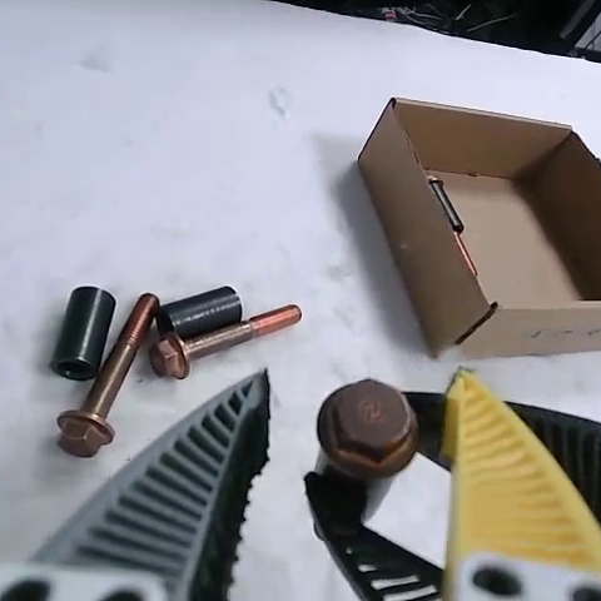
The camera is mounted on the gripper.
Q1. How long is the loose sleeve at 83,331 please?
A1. about 3.8 centimeters

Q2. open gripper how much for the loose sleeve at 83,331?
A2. about 1.7 centimeters

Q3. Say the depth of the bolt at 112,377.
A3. about 21.4 centimeters

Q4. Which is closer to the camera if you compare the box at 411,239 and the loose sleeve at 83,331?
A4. the loose sleeve

